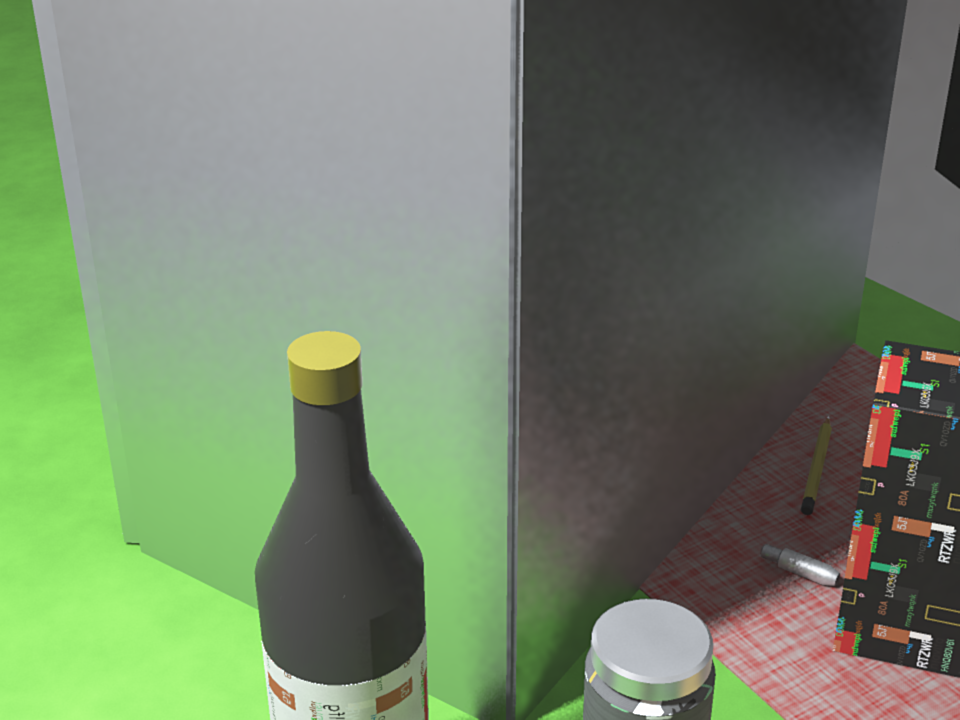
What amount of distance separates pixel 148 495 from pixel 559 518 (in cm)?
28.4

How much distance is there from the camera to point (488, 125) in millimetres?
645

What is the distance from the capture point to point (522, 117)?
2.094ft

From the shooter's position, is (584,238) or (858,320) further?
(858,320)

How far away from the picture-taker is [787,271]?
3.256ft

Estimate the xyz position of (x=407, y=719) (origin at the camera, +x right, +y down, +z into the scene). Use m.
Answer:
(-0.034, 0.166, 0.688)

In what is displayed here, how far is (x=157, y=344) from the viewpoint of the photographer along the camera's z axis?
0.85m

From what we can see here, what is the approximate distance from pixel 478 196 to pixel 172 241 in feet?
0.71

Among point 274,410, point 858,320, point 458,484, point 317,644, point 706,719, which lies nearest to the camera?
point 317,644

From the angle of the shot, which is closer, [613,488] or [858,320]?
[613,488]

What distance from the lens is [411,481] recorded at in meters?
0.78

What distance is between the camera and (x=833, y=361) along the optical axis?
1148mm

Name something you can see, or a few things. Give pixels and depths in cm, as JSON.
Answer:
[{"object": "bottle", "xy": [339, 562], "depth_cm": 63.4}, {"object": "jar", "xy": [649, 664], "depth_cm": 68.9}]

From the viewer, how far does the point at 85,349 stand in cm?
118.1

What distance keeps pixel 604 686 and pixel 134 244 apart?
35.4 centimetres

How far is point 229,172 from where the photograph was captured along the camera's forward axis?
754 millimetres

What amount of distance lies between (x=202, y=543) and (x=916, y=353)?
0.44 meters

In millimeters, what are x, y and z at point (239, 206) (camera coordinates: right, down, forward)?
(-123, -79, 761)
